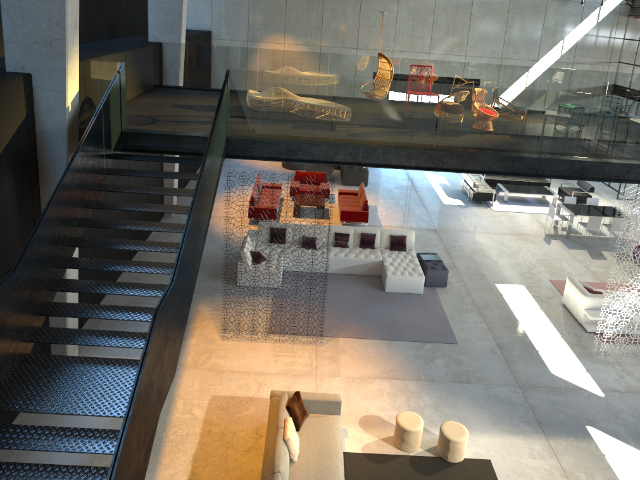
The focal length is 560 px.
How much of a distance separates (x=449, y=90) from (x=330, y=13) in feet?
19.0

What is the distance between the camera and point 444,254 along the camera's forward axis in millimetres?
14733

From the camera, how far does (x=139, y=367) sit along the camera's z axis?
17.4 feet

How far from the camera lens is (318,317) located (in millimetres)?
11531

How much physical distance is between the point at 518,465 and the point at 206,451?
4.37 meters

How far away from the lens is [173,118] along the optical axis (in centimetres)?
1031

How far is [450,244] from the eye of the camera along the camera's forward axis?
1540cm

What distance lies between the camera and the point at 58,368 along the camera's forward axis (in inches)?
257

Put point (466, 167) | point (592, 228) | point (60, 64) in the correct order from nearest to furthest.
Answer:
point (60, 64)
point (466, 167)
point (592, 228)

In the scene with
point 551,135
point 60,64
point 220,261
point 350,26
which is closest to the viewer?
point 60,64

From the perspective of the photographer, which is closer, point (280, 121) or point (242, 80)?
point (280, 121)

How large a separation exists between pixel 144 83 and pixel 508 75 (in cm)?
1782

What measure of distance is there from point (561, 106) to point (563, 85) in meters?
14.2

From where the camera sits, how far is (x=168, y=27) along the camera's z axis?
13.8m

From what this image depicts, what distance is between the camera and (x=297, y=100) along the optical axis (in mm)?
16304

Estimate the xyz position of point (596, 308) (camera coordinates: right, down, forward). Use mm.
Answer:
(5695, 1378, 11788)

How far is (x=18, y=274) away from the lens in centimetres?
625

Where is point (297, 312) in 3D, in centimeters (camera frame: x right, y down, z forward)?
(-42, 132, 1061)

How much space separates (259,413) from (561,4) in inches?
737

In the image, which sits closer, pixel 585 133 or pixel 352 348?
pixel 352 348

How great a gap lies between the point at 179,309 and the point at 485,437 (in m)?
5.12

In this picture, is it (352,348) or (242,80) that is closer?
(352,348)

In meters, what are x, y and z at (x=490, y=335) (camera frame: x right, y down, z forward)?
(3.38, 1.86, 11.36)
